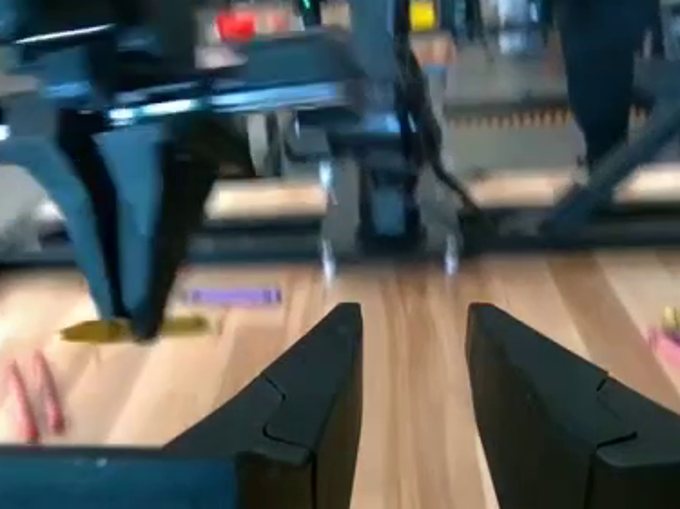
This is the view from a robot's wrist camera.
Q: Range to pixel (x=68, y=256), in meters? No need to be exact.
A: 0.55
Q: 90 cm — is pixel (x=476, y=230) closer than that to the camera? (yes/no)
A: yes
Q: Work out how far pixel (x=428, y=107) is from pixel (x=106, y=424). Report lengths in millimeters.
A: 328
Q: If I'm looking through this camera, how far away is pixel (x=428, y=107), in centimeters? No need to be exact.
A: 47
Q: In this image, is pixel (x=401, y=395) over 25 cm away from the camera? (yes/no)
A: yes
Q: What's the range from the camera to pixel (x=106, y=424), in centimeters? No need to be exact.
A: 38
